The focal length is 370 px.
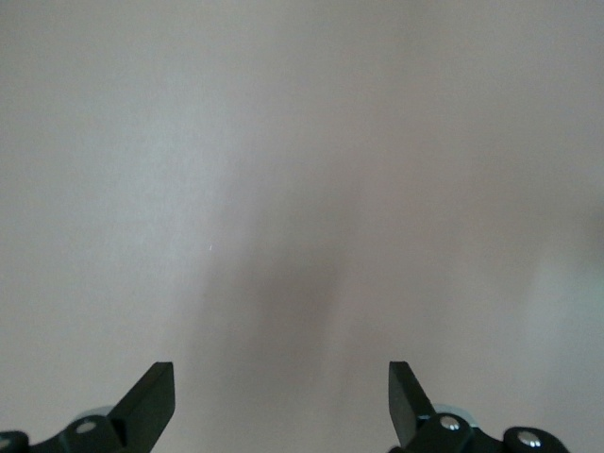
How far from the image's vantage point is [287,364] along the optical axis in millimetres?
370

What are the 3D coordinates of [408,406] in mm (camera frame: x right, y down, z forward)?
(34, 58, 119)

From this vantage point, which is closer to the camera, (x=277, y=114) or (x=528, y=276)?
(x=277, y=114)

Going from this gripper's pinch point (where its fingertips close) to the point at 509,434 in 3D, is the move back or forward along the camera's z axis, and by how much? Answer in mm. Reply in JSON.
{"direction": "back", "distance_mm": 66}

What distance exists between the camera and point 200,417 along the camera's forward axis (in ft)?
1.157

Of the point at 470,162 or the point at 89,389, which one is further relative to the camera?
the point at 470,162

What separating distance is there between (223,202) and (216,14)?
181 mm

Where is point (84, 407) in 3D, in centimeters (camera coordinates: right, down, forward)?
(-20.1, 16.1, 33.0)

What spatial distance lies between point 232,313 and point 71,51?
0.280 metres

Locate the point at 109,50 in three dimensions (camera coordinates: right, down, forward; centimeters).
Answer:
(-17.8, -16.4, 32.9)

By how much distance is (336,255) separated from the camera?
0.380 m

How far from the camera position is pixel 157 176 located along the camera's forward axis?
0.341m

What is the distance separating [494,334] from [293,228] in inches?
10.51

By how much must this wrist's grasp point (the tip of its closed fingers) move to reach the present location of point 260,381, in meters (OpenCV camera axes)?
(-0.035, 0.089, 0.200)

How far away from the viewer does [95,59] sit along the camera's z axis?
1.074 ft

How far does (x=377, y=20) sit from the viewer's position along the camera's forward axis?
0.386 meters

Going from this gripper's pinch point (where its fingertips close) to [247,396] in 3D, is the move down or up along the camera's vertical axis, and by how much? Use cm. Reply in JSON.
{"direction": "down", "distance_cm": 10.3}

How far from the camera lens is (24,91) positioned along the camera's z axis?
1.035 feet

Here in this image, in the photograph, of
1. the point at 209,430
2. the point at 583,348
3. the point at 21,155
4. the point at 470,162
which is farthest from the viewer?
the point at 583,348

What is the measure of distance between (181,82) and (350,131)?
0.565ft

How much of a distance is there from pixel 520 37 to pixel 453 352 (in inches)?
14.76

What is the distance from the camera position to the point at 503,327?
426 millimetres

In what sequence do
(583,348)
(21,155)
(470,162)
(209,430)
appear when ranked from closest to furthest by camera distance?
(21,155)
(209,430)
(470,162)
(583,348)

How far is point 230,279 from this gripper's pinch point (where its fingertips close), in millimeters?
203

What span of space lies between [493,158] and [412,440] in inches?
15.68

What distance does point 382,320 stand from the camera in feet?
1.287

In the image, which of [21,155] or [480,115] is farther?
[480,115]
